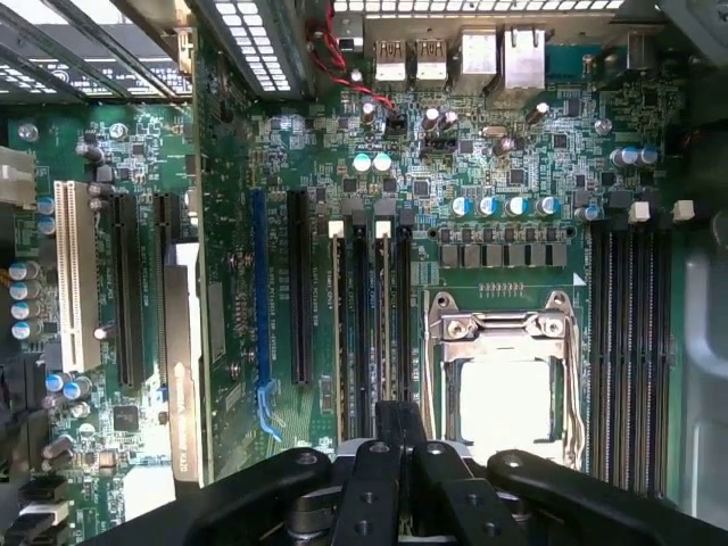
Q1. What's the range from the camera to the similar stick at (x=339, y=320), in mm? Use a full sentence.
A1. Seen from the camera, the similar stick at (x=339, y=320) lies at a depth of 206 mm.

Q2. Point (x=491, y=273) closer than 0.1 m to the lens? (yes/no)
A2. no

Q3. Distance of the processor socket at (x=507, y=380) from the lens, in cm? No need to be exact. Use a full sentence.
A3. The camera sees the processor socket at (x=507, y=380) at a depth of 21 cm.

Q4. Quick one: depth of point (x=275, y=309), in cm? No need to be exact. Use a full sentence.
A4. The camera sees point (x=275, y=309) at a depth of 21 cm.

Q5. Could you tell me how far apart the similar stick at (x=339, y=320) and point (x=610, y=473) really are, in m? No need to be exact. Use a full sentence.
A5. From the similar stick at (x=339, y=320) to point (x=610, y=473) it is 0.15 m.

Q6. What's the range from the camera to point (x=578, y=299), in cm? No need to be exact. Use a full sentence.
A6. The distance between the lens and point (x=578, y=299) is 22 cm.

